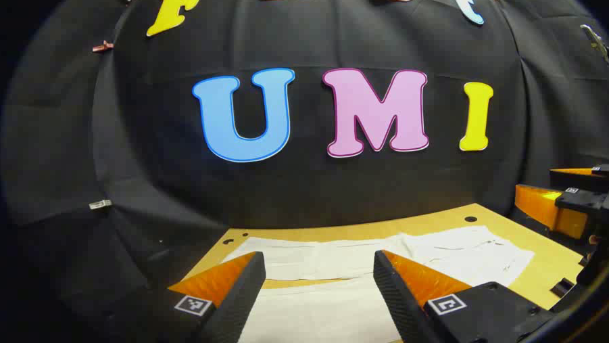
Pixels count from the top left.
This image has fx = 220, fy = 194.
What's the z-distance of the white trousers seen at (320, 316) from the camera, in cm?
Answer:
around 39 cm
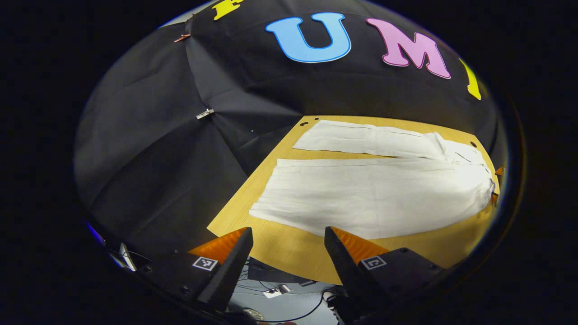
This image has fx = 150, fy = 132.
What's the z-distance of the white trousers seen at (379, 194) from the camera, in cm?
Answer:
around 31 cm
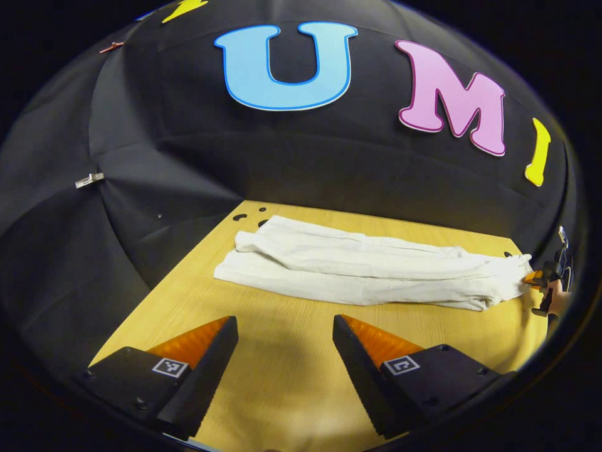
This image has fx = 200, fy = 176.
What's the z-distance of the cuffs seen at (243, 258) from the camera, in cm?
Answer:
around 42 cm
